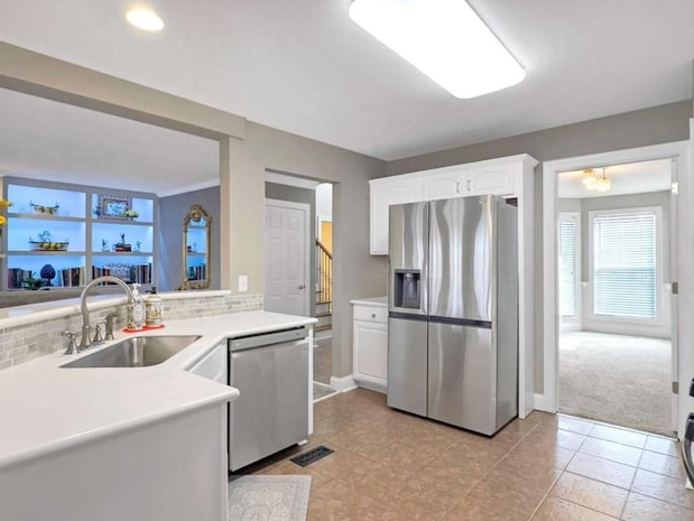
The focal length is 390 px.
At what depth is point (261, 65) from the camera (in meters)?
2.25

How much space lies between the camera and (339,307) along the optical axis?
400 centimetres

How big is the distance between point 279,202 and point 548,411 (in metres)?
4.27

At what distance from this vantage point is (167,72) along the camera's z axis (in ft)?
7.57

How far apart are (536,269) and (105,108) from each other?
3454 millimetres

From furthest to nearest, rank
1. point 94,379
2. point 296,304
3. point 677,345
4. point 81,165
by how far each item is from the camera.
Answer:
point 296,304
point 81,165
point 677,345
point 94,379

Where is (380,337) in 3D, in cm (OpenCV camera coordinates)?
(33, 75, 381)

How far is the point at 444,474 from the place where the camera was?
2.39 metres

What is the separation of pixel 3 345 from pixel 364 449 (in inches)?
84.0

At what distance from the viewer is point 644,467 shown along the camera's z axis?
97.4 inches

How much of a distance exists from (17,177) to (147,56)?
4958 millimetres

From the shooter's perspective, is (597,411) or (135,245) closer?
(597,411)

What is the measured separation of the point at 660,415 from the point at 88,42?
4.80 metres

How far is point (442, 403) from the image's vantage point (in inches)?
122

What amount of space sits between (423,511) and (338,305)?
2193 millimetres

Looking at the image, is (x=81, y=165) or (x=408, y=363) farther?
(x=81, y=165)

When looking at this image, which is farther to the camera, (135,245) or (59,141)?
(135,245)

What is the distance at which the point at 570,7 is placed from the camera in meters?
1.77

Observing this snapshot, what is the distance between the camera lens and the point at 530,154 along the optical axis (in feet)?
11.3

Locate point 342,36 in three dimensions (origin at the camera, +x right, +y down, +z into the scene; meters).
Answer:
(-0.02, -1.12, 1.96)

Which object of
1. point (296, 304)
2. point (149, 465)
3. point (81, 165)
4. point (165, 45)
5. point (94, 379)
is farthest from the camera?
point (296, 304)

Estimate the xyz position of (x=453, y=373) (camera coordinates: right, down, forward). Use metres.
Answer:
(0.82, 0.88, 3.04)

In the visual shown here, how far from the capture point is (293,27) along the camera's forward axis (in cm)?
189
